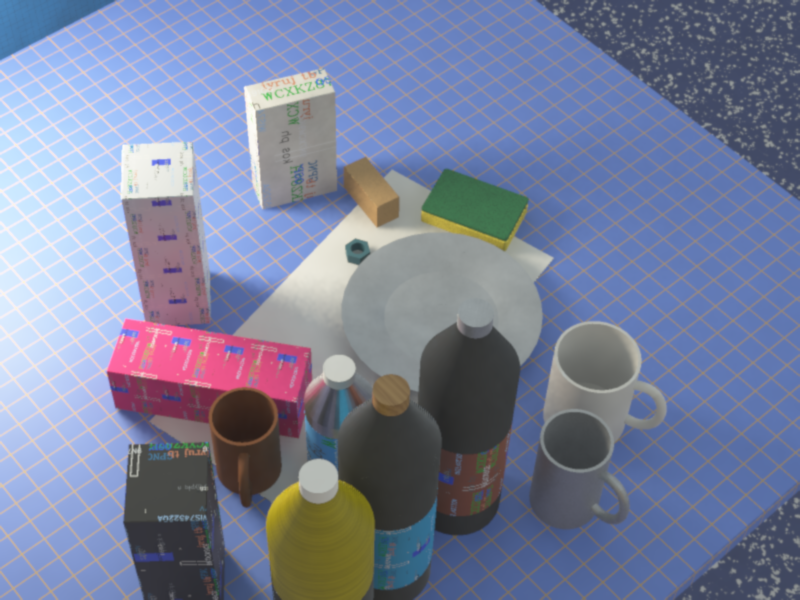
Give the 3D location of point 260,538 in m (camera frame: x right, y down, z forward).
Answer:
(-0.136, 0.233, 1.451)

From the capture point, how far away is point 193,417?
1.521 metres

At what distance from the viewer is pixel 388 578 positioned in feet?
4.461

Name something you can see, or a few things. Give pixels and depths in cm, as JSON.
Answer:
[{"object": "bottle", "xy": [394, 482], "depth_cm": 122.2}]

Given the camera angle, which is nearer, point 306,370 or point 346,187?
point 306,370

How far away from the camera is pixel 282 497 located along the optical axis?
1193mm

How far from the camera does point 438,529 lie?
1.456 meters

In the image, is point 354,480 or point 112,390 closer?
point 354,480

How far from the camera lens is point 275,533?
3.881ft

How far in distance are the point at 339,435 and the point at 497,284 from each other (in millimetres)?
434

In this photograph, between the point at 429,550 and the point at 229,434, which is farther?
the point at 229,434

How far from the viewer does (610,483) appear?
54.66 inches

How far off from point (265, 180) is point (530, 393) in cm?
38.4

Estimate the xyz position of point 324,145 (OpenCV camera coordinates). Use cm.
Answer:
(-8.4, -17.2, 165.2)

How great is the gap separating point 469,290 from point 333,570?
1.722 ft

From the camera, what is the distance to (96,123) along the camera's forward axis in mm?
1776

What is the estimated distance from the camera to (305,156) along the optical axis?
1.655 metres

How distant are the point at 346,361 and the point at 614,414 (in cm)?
28.7
